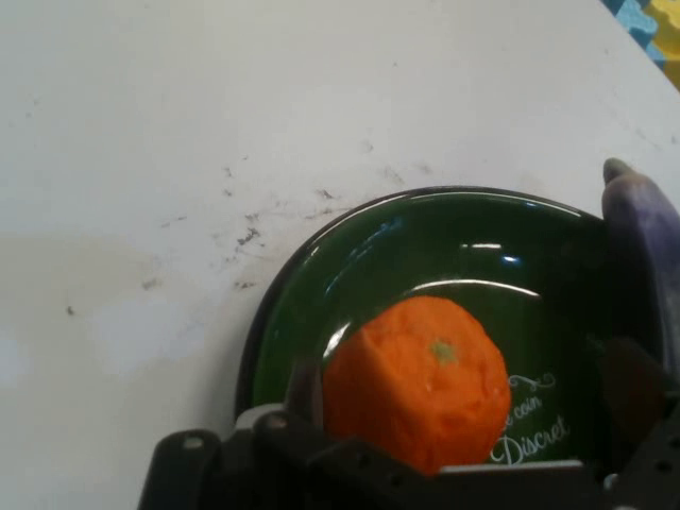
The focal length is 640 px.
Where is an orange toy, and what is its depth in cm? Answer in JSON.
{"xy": [421, 383], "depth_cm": 19.9}
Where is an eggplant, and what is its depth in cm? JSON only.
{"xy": [638, 250], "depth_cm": 26.5}
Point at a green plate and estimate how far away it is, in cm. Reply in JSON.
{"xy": [319, 308], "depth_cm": 25.1}
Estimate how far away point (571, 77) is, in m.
0.442
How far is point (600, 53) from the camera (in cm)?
47.3
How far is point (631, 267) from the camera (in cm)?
26.7
